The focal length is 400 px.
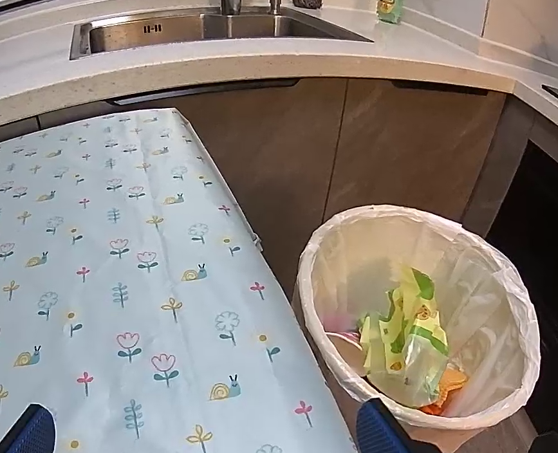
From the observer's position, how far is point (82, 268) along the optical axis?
28.2cm

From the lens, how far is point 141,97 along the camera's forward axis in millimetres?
523

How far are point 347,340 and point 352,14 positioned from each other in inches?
39.05

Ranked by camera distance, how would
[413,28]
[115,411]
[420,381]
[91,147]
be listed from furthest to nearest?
[413,28]
[91,147]
[420,381]
[115,411]

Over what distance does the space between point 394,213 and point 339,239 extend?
0.071 meters

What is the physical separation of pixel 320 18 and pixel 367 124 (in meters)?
0.377

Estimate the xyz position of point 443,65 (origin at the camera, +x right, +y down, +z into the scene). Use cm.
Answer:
(34.0, -33.0, 70.5)

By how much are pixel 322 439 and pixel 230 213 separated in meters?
0.211

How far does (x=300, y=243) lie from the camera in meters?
0.883

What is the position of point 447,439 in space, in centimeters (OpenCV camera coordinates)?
(14.1, 15.7, 26.0)

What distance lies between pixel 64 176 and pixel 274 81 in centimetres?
35.7

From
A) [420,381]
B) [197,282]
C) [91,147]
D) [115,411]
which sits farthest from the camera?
[91,147]

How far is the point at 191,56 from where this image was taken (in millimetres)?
534

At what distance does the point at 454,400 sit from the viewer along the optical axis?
0.383 metres

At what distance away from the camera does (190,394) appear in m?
0.214

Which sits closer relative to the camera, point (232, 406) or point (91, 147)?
point (232, 406)

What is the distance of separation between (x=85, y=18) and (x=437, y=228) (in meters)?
0.957

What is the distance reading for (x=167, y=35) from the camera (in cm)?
91.2

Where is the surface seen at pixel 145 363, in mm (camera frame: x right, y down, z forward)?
(-82, 85, 226)

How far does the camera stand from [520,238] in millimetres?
919

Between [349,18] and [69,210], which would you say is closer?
[69,210]

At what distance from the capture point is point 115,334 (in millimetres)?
239

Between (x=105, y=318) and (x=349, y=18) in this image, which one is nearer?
(x=105, y=318)
